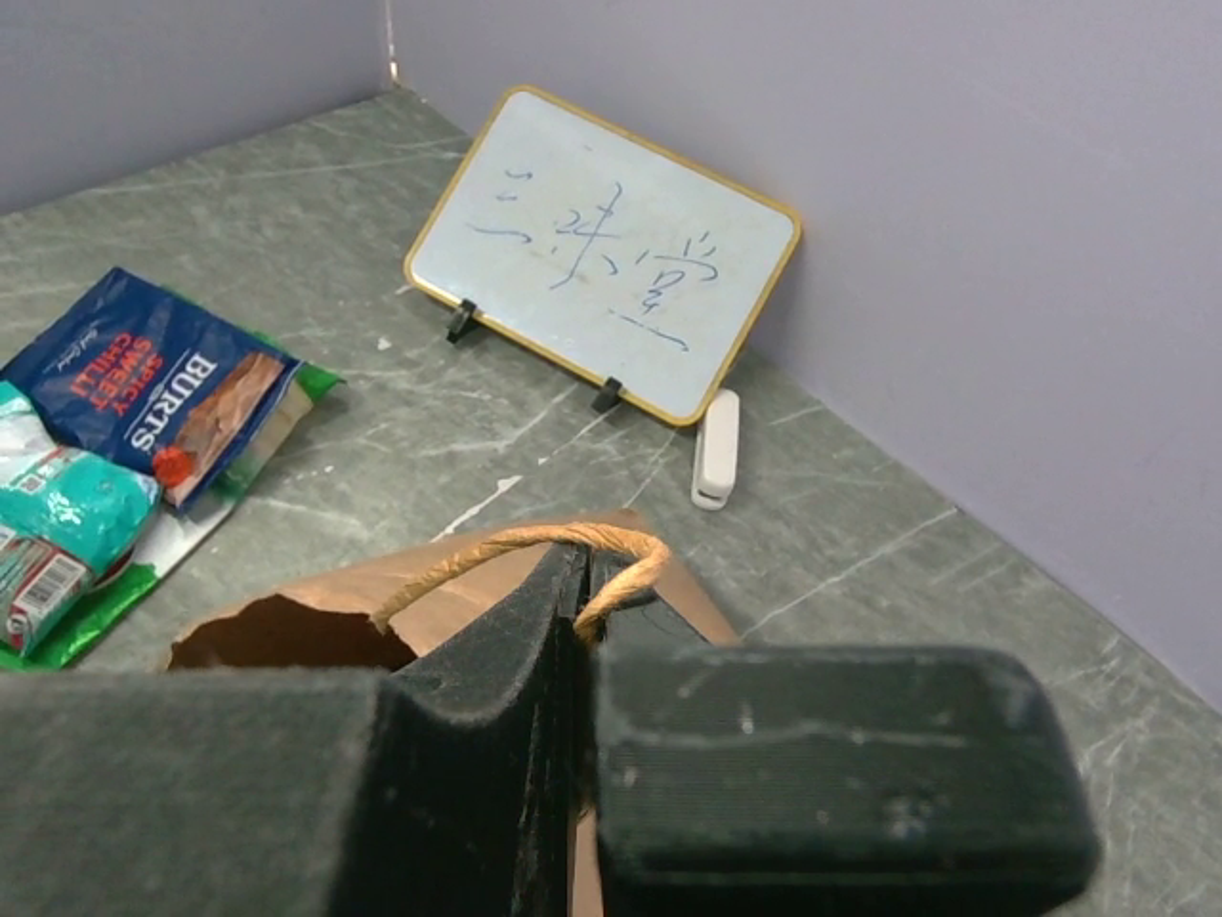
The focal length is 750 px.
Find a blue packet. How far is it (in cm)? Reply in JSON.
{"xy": [142, 381], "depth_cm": 54.6}
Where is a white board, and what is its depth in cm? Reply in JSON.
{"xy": [600, 249], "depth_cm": 65.4}
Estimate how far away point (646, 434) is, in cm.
65.0
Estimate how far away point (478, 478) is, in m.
0.593
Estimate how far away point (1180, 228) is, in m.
0.453
